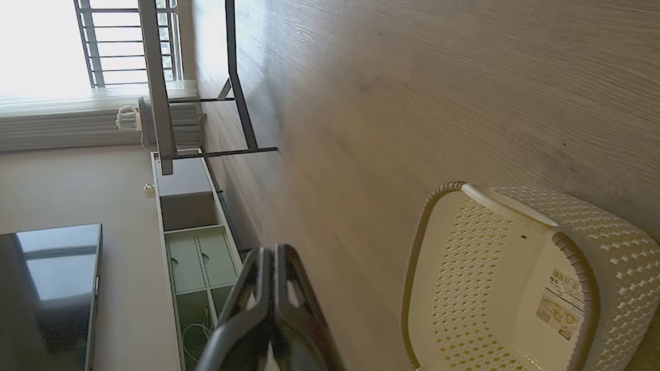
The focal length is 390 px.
- the spot at pixel (x=609, y=169)/the basket at (x=606, y=258) closer to camera: the basket at (x=606, y=258)
- the television at (x=8, y=313) camera depth: 157.6 cm
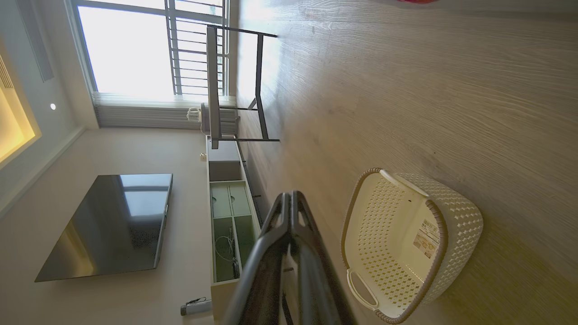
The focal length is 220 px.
- the spot at pixel (x=193, y=48)/the cabinet at (x=230, y=217) closer to camera: the cabinet at (x=230, y=217)
- the wall screen at (x=109, y=225) camera depth: 166.8 cm
